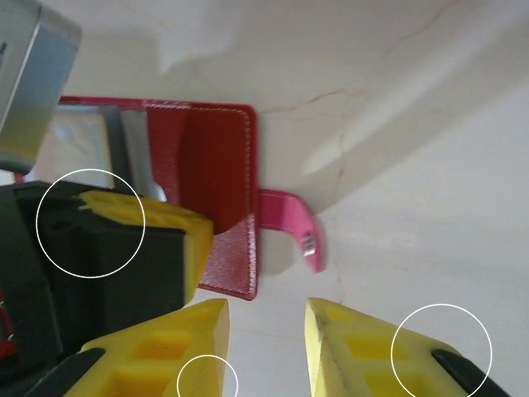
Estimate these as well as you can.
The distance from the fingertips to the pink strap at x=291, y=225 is 7.2 centimeters.
